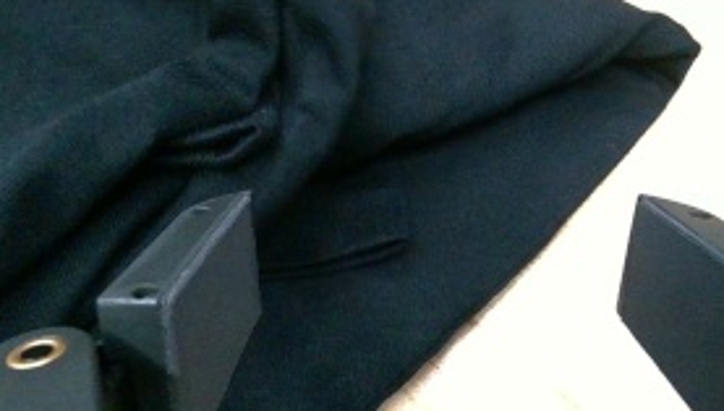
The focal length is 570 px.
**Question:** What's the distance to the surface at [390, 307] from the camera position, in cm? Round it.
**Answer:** 13

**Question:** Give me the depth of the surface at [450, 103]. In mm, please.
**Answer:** 161

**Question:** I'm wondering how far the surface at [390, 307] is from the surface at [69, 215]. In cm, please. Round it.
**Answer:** 7

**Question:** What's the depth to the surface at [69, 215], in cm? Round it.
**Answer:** 11

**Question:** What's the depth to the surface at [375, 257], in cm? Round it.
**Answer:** 14

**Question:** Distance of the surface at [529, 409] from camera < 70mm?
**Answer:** Nope.

